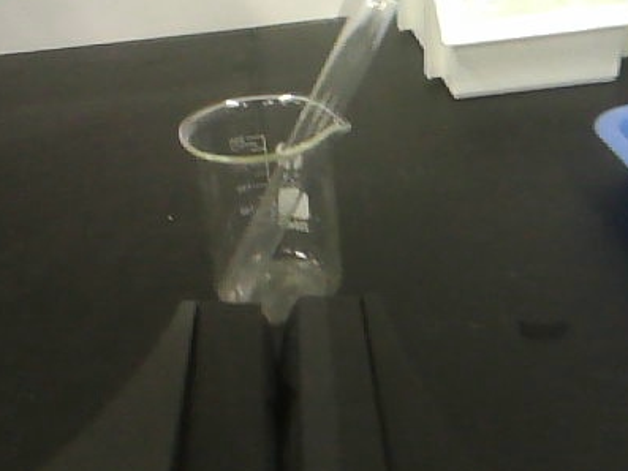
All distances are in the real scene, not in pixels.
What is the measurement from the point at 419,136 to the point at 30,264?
0.28 m

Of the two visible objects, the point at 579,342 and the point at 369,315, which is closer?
the point at 369,315

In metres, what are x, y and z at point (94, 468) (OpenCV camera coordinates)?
(-0.021, 0.022, 0.077)

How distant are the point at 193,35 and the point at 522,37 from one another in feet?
1.28

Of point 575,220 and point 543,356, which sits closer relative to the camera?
point 543,356

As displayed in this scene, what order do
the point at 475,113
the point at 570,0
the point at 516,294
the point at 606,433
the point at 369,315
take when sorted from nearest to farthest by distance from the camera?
the point at 369,315
the point at 606,433
the point at 516,294
the point at 475,113
the point at 570,0

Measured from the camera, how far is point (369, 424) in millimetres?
87

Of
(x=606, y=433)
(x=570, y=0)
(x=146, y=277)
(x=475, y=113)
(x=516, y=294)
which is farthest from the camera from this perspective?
(x=570, y=0)

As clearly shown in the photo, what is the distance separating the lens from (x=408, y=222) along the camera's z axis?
47.4cm

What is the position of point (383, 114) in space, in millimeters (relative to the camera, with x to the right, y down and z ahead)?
(55, -95, 608)

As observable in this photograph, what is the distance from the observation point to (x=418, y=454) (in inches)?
3.28

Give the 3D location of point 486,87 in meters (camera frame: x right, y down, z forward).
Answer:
(0.136, -0.117, 0.615)

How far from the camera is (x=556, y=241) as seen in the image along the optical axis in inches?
17.54

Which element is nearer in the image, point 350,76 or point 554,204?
point 350,76

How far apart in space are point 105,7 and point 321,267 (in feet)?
1.74

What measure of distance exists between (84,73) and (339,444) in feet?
2.40

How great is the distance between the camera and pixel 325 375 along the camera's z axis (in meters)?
0.10

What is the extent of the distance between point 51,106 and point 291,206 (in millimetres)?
393

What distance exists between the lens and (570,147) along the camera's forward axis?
1.758 feet

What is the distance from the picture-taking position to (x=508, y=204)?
0.48 metres

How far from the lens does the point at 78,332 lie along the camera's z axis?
1.341ft

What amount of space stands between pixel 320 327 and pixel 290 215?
27.9 cm

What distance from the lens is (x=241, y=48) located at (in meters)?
0.78
